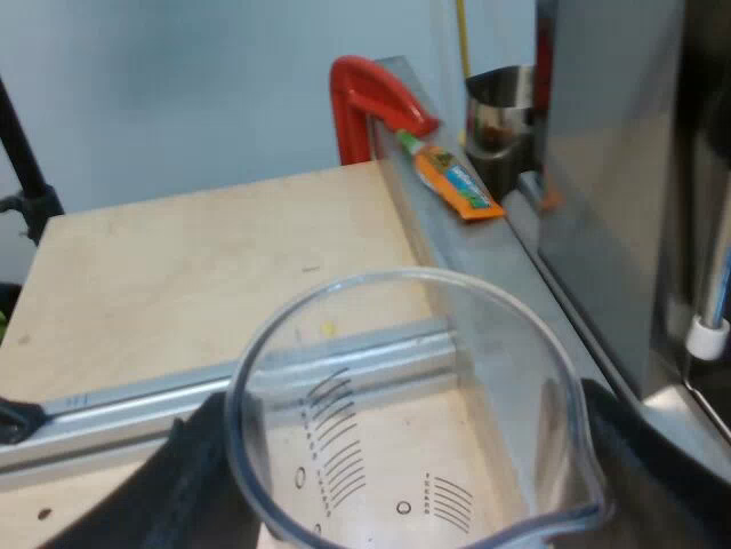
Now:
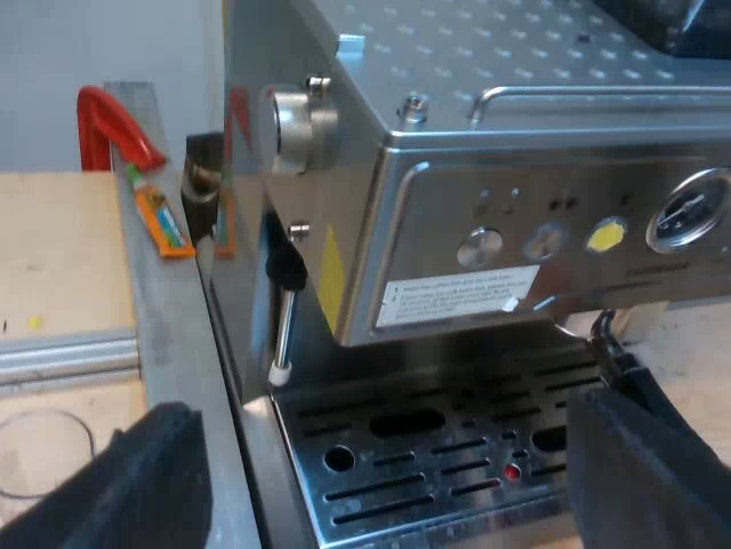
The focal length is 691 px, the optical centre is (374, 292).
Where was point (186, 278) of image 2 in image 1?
[501, 244]
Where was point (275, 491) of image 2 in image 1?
out of view
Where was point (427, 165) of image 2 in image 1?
out of view
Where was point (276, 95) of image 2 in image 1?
out of view
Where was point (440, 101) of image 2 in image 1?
out of view
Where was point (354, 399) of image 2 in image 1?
out of view
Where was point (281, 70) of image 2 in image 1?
out of view
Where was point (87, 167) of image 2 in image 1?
[346, 160]
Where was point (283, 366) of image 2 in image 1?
[718, 326]
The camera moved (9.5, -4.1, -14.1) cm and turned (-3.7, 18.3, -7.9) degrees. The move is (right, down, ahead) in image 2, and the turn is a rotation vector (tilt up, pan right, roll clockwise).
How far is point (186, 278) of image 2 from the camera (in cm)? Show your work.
Same point in image 1: (501, 244)
Lens distortion: small
With the camera's turn undone = (501, 244) rotated by (3.7, -18.3, 7.9) degrees = (288, 202)
Parallax in x = 288 - 186 = 102 px
Pixels from centre = 288 - 374 = -86 px
Depth = (focal length * move right - pixels from centre * move ahead) / parallax = (691 * 9.5 - (-86) * (-14.1)) / 102 = (6564.5 - 1212.6) / 102 = 5351.9 / 102 = 52.5 cm
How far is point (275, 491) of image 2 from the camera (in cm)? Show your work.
Same point in image 1: out of view, so can't triangulate
Depth by eye ~ 41.7 cm
